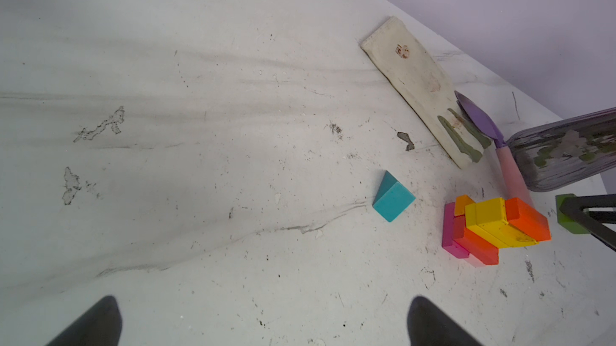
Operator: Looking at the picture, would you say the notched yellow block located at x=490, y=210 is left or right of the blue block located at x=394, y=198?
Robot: right
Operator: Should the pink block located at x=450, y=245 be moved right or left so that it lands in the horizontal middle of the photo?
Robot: left
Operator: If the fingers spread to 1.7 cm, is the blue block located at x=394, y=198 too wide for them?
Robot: Yes
